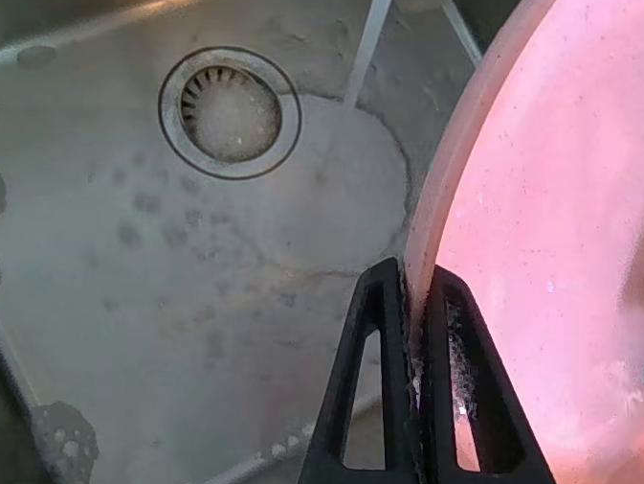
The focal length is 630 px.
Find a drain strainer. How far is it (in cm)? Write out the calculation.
Position in the image: (229, 102)
Opposite edges: (160, 113), (300, 113)
Span in pixels = 300 − 160 = 140 px
Real span ≈ 11.7 cm
Distance from the camera = focal length × real span ÷ span in pixels = 630 × 11.7 ÷ 140 = 52.6 cm
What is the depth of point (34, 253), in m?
0.460
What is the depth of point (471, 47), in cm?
59.2
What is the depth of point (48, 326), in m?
0.454
